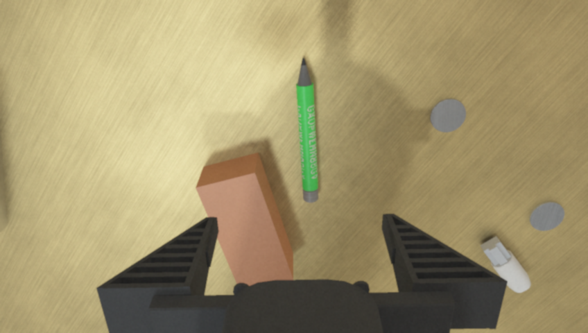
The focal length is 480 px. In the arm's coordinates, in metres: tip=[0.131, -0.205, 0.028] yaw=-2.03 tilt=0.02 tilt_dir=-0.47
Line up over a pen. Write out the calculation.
Pen: at (307, 134)
Spot straight below the gripper: (298, 126)
Error right in the image ≈ 0.005 m
Error up in the image ≈ -0.001 m
Image right, in the arm's axes = (cos(yaw), sin(yaw)) = (cos(-2.03), sin(-2.03)) = (-0.443, -0.896)
Image up, in the arm's axes = (-sin(yaw), cos(yaw)) = (0.896, -0.443)
Move = error right * image right + error up * image up = 0.005 * (-0.443, -0.896) + (-0.001) * (0.896, -0.443) = (-0.003, -0.004) m
Target = tip + move = (0.131, -0.205) + (-0.003, -0.004) = (0.128, -0.209) m
Length of the move = sqrt((-0.003)^2 + (-0.004)^2) = 0.005 m
Lined up before the move (within 0.02 m)? 0.005 < 0.02, so yes
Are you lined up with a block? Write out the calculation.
Block: at (247, 219)
Spot straight below the gripper: (298, 126)
Error right in the image ≈ -0.031 m
Error up in the image ≈ -0.046 m
Image right, in the arm's axes = (cos(yaw), sin(yaw)) = (cos(-2.03), sin(-2.03)) = (-0.443, -0.896)
Image up, in the arm's axes = (-sin(yaw), cos(yaw)) = (0.896, -0.443)
Move = error right * image right + error up * image up = -0.031 * (-0.443, -0.896) + (-0.046) * (0.896, -0.443) = (-0.027, 0.048) m
Target = tip + move = (0.131, -0.205) + (-0.027, 0.048) = (0.104, -0.157) m
Length of the move = sqrt((-0.027)^2 + 0.048^2) = 0.055 m
Lined up (within 0.02 m)? 0.055 >= 0.02, so no
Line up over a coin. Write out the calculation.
Coin: at (447, 115)
Spot straight below the gripper: (298, 126)
Error right in the image ≈ 0.085 m
Error up in the image ≈ 0.005 m
Image right, in the arm's axes = (cos(yaw), sin(yaw)) = (cos(-2.03), sin(-2.03)) = (-0.443, -0.896)
Image up, in the arm's axes = (-sin(yaw), cos(yaw)) = (0.896, -0.443)
Move = error right * image right + error up * image up = 0.085 * (-0.443, -0.896) + 0.005 * (0.896, -0.443) = (-0.033, -0.078) m
Target = tip + move = (0.131, -0.205) + (-0.033, -0.078) = (0.098, -0.283) m
Length of the move = sqrt((-0.033)^2 + (-0.078)^2) = 0.085 m
Lined up before the move (within 0.02 m)? 0.085 >= 0.02, so no
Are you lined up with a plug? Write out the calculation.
Plug: at (506, 265)
Spot straight below the gripper: (298, 126)
Error right in the image ≈ 0.131 m
Error up in the image ≈ -0.093 m
Image right, in the arm's axes = (cos(yaw), sin(yaw)) = (cos(-2.03), sin(-2.03)) = (-0.443, -0.896)
Image up, in the arm's axes = (-sin(yaw), cos(yaw)) = (0.896, -0.443)
Move = error right * image right + error up * image up = 0.131 * (-0.443, -0.896) + (-0.093) * (0.896, -0.443) = (-0.141, -0.076) m
Target = tip + move = (0.131, -0.205) + (-0.141, -0.076) = (-0.010, -0.281) m
Length of the move = sqrt((-0.141)^2 + (-0.076)^2) = 0.160 m
Lined up (within 0.02 m)? 0.160 >= 0.02, so no
